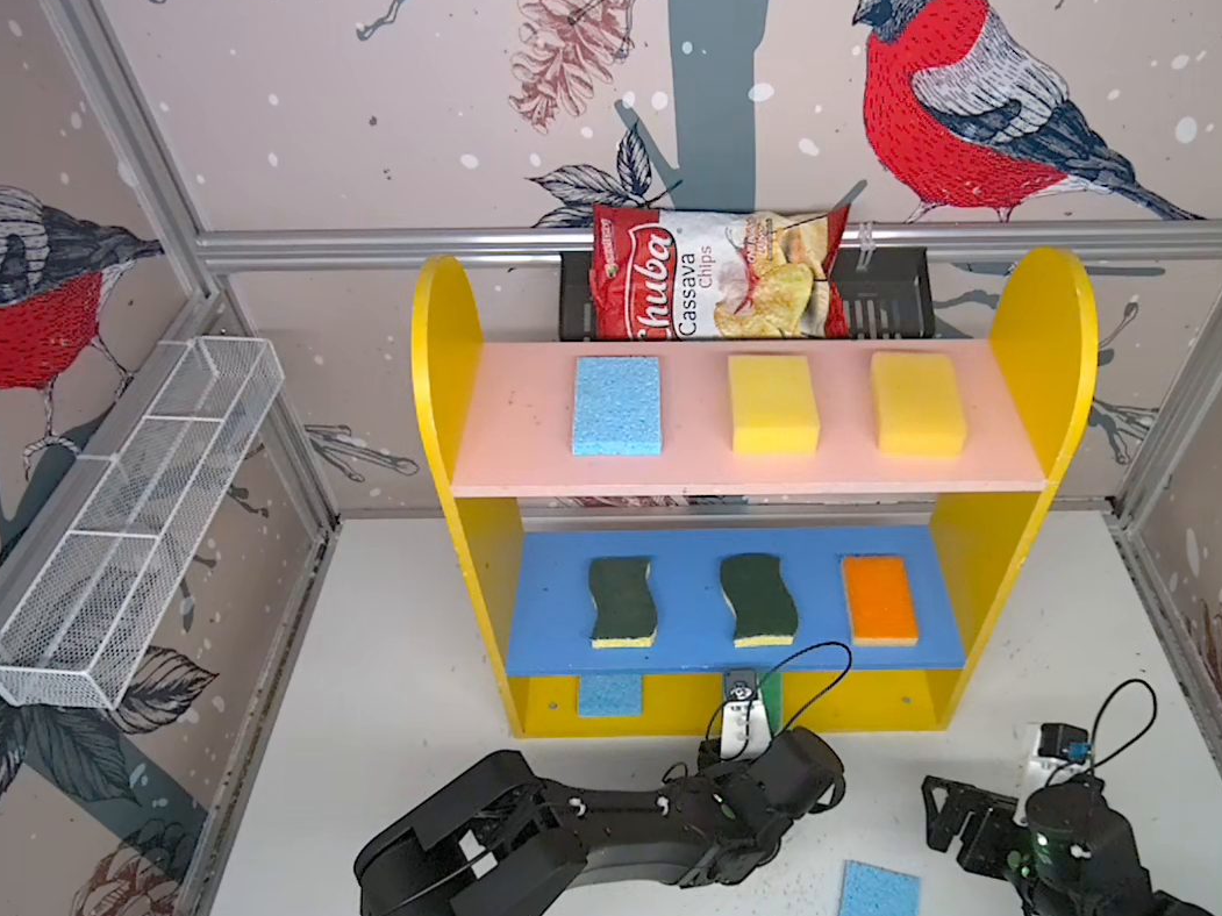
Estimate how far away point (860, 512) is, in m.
1.262
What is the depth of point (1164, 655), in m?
1.082
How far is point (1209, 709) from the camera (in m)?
1.076
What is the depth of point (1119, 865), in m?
0.597
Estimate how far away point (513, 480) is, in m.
0.690
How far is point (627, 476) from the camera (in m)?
0.703
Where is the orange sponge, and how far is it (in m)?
(880, 593), 0.933 m
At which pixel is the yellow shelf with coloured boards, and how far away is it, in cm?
(629, 526), 125.4 cm
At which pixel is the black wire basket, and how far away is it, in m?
(878, 285), 0.944 m
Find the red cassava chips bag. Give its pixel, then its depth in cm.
(658, 274), 89.0 cm
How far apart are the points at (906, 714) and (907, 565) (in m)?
0.182
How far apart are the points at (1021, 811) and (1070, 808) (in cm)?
3.5
